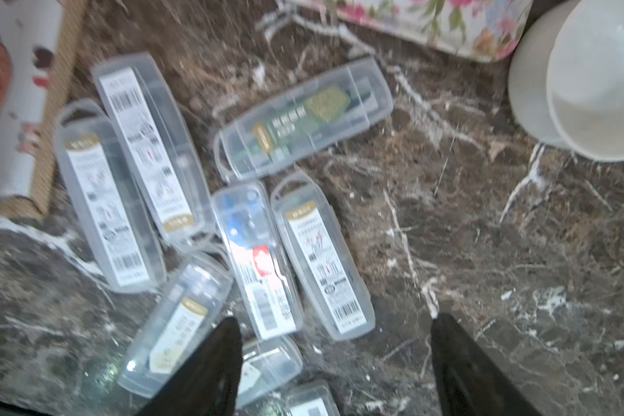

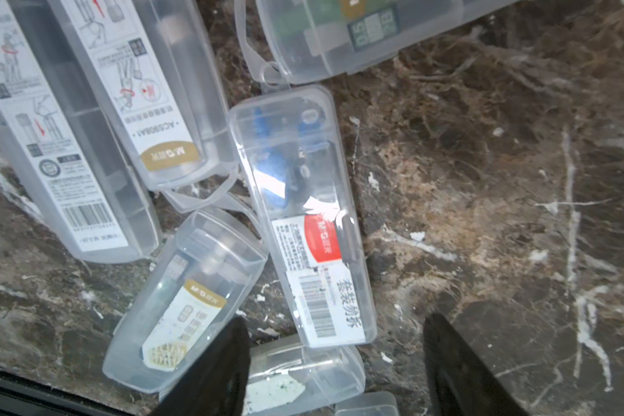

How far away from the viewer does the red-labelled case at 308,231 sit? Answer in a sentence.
Along the camera's viewing axis, the red-labelled case at 308,231 is 13 cm out.
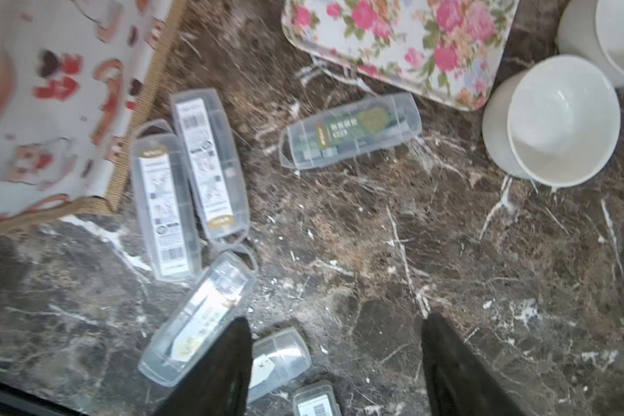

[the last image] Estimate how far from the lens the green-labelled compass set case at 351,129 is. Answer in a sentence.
Seen from the camera, the green-labelled compass set case at 351,129 lies at a depth of 28 cm.
